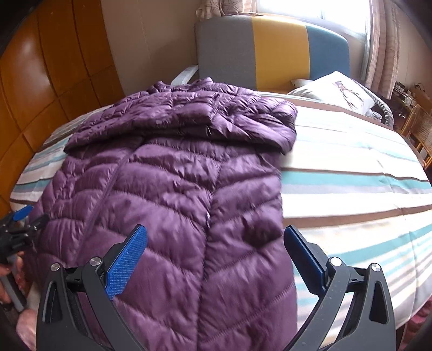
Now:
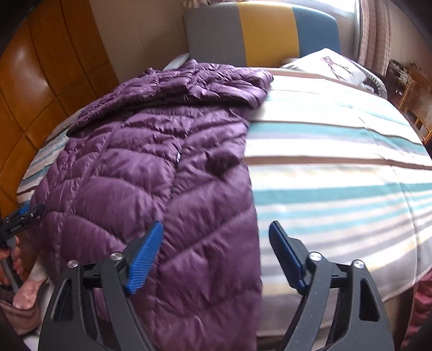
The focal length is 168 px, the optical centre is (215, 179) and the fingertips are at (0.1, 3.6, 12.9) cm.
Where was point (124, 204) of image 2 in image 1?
[150, 279]
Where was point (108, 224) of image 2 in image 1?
[131, 300]
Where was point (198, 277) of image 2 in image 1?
out of view
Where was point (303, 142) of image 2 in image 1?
[333, 198]
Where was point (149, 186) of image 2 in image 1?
[178, 258]
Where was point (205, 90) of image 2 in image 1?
[230, 124]
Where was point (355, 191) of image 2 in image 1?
[374, 249]
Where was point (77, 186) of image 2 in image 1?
[80, 233]
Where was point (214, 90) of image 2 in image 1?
[241, 126]
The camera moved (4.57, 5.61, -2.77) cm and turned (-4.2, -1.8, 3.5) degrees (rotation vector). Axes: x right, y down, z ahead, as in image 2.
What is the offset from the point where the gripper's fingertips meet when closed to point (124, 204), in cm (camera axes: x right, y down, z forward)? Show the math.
In image 1: (150, 279)
Lens distortion: too large to triangulate
Estimated depth ≈ 15.4 cm
Right of the camera ≈ -9.3 cm
Down from the camera ≈ 2.6 cm
From the fingertips = (right, down, depth) − fingertips = (-9.3, 2.6, 15.4) − (0.1, 3.6, 12.9) = (-9.4, -1.0, 2.5) cm
Between the fingers? no
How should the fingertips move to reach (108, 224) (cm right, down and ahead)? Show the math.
In image 1: (131, 300)
Lens distortion: too large to triangulate
Estimated depth ≈ 14.1 cm
Right of the camera ≈ -10.9 cm
Down from the camera ≈ 4.6 cm
From the fingertips = (right, down, depth) − fingertips = (-10.9, 4.6, 14.1) − (0.1, 3.6, 12.9) = (-11.0, 1.0, 1.2) cm
Between the fingers? no
